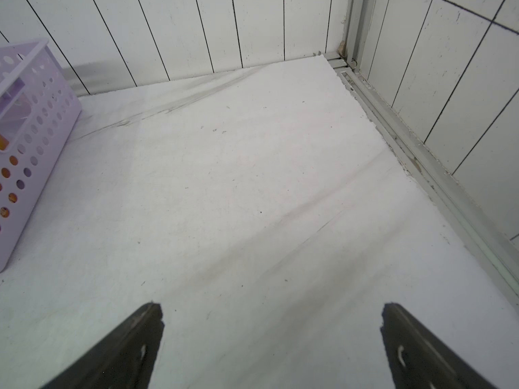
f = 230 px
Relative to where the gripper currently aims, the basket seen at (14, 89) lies 25.0 centimetres to the left and 6.7 centimetres up.
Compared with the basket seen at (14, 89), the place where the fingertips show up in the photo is lower.
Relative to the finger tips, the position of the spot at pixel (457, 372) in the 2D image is lower.
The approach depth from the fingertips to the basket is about 17.0 centimetres.
